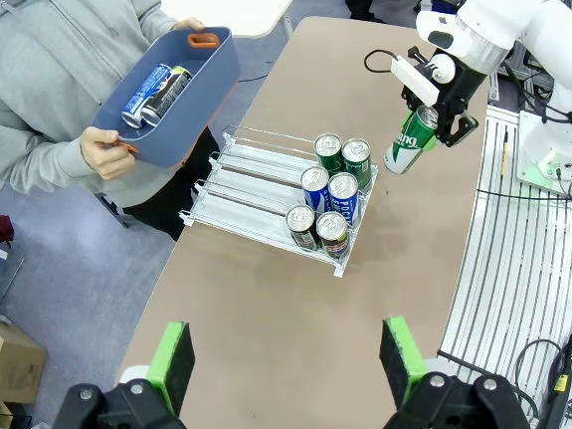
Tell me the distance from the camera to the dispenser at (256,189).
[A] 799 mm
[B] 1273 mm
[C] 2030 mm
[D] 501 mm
A
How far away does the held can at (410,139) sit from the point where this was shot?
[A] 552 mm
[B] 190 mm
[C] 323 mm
A
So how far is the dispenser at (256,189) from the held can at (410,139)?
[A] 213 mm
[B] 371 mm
B
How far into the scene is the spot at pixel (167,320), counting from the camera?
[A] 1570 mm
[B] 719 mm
B
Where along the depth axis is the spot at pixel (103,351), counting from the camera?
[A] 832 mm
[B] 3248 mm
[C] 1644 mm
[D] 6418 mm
C
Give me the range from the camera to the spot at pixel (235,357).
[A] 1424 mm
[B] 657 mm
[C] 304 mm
B
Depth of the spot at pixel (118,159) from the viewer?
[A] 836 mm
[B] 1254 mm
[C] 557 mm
C
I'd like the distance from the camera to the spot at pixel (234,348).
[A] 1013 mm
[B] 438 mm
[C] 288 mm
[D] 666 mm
D
